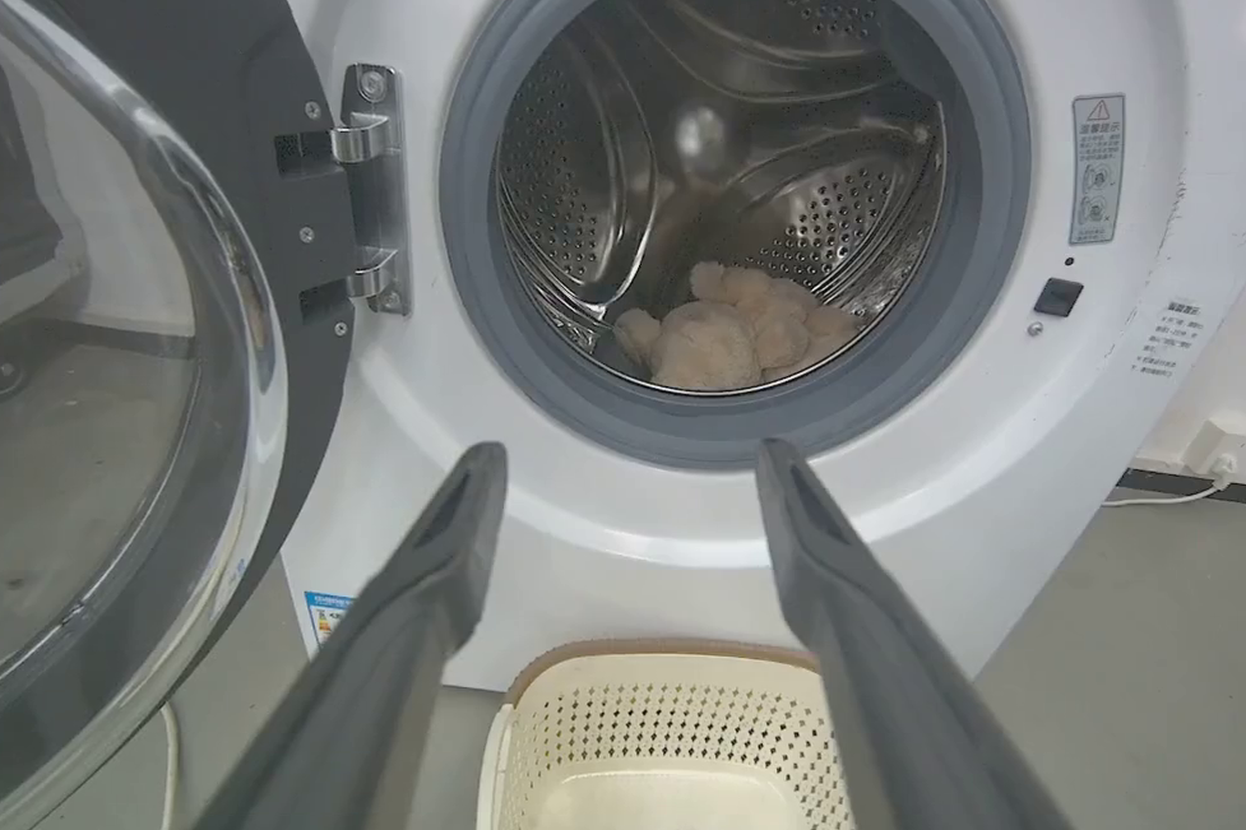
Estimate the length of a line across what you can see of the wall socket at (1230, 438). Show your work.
Physical size ≈ 11.6 cm
Endpoints: (1206, 476), (1245, 418)
Size in pixels = √((1245 − 1206)² + (476 − 418)²) = 70 px
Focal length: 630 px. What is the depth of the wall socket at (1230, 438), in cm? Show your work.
Depth = focal length × physical size / size in pixels = 630 × 11.6 / 70 = 104.4 cm
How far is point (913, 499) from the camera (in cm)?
45.4
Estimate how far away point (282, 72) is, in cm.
26.4
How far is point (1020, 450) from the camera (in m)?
0.415
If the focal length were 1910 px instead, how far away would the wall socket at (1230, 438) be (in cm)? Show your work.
Depth = focal length × physical size / size in pixels = 1910 × 11.6 / 70 = 316.5 cm
